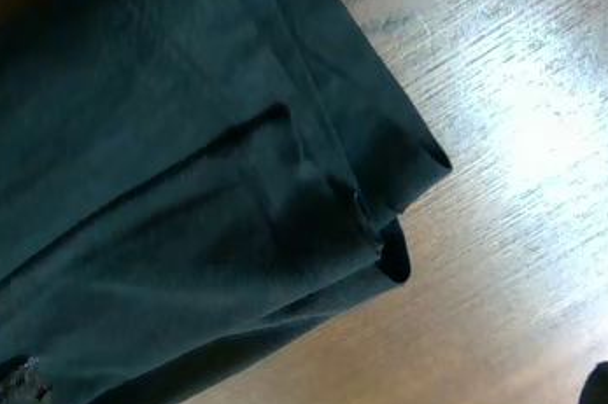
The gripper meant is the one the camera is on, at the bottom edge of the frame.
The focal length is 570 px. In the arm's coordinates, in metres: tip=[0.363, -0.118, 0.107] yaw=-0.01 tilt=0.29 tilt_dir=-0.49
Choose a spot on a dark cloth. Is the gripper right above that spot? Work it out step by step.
Dark cloth: at (114, 215)
Going straight down, the gripper lands at: (229, 110)
Gap right in the picture ~ -0.044 m
Gap up in the picture ~ -0.036 m
Picture right, in the arm's axes = (cos(yaw), sin(yaw)) = (cos(-0.01), sin(-0.01)) = (1.000, -0.010)
Picture up, in the arm's axes = (-sin(yaw), cos(yaw)) = (0.010, 1.000)
Move = gap right * picture right + gap up * picture up = -0.044 * (1.000, -0.010) + (-0.036) * (0.010, 1.000) = (-0.044, -0.036) m
Goal = tip + move = (0.363, -0.118) + (-0.044, -0.036) = (0.319, -0.154) m
Length of the move = sqrt((-0.044)**2 + (-0.036)**2) = 0.057 m
Lined up (within 0.02 m)? 0.057 >= 0.02, so no
